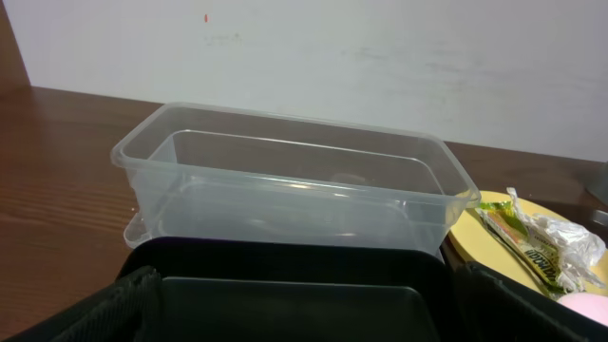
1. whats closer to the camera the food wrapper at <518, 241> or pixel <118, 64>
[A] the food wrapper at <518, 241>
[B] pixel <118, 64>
A
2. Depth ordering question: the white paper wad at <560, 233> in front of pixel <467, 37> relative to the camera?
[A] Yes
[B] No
A
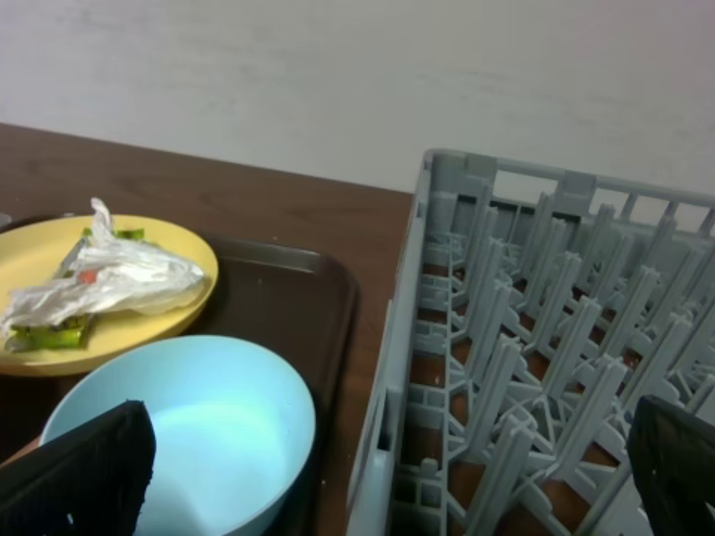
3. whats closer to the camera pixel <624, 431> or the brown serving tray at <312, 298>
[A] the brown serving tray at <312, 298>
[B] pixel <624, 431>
B
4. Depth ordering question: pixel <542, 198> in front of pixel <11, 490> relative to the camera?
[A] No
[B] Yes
A
